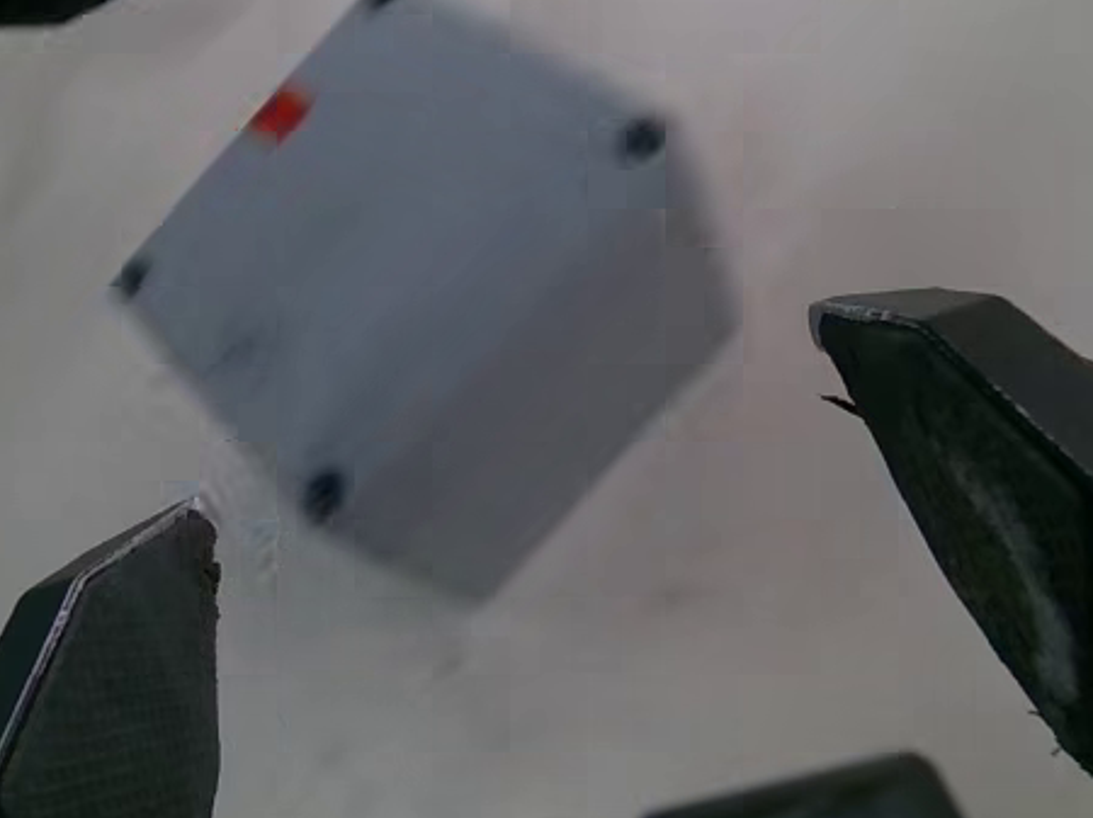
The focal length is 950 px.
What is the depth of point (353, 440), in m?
0.14
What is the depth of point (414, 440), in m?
0.14
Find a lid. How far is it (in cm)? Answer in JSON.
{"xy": [384, 282], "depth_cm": 14.4}
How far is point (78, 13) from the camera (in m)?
0.24
